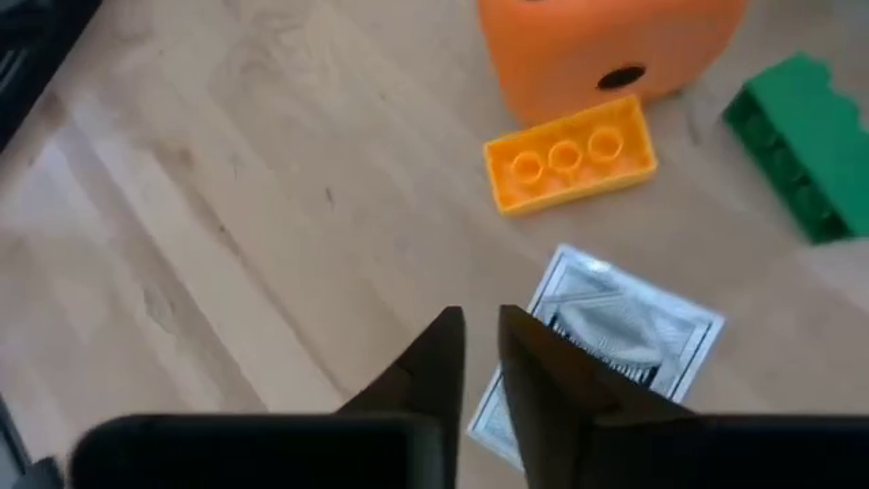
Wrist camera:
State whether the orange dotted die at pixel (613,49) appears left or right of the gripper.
right
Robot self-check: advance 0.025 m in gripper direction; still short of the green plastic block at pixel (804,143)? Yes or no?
Yes.
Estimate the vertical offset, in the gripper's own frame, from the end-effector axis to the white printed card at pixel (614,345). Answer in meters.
0.040 down
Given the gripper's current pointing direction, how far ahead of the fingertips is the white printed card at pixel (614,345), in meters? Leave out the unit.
0.049
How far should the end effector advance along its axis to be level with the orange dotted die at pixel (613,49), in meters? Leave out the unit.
0.055
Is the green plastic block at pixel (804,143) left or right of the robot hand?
right
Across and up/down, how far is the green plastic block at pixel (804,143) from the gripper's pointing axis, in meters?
0.113 to the right; 0.037 up
